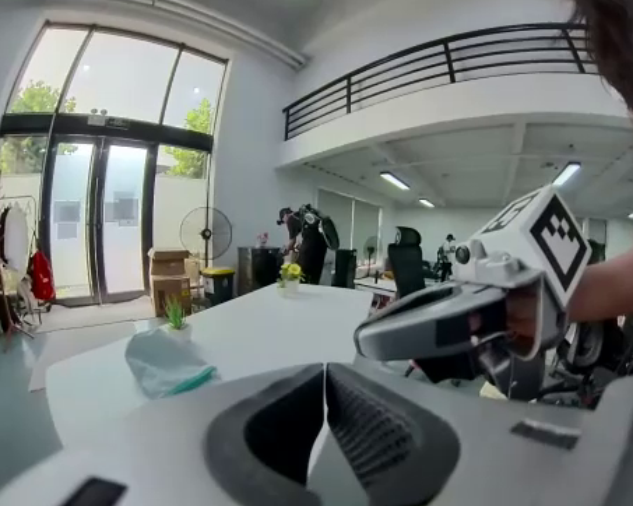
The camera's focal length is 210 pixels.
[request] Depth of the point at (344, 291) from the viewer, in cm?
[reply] 114.1 centimeters
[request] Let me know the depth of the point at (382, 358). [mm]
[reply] 131 millimeters
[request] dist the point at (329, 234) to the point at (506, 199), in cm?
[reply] 521.4 centimeters
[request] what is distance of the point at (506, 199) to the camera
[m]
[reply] 4.298 meters
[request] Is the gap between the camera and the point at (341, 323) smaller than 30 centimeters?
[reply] no
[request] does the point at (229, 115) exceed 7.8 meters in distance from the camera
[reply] no
